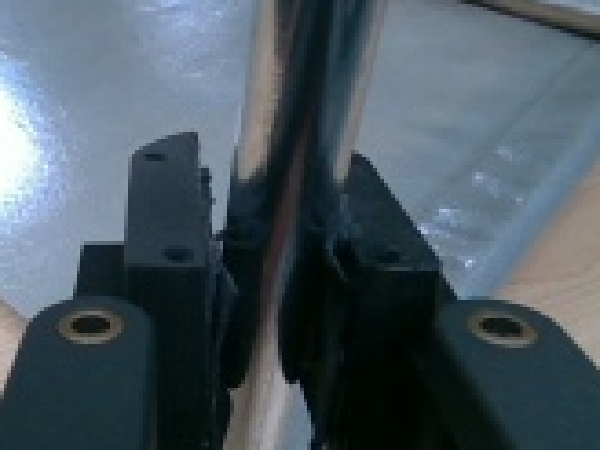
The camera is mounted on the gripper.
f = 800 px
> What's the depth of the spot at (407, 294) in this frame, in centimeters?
Maybe 8.0 centimeters.
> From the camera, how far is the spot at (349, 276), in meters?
Approximately 0.082 meters.
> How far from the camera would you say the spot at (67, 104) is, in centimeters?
Looks like 24.4 centimeters.
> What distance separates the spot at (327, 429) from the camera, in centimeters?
Estimated at 8.8 centimeters.
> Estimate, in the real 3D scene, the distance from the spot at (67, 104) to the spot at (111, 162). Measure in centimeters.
My estimate is 3.3 centimeters.
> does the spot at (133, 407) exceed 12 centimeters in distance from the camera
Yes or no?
No.
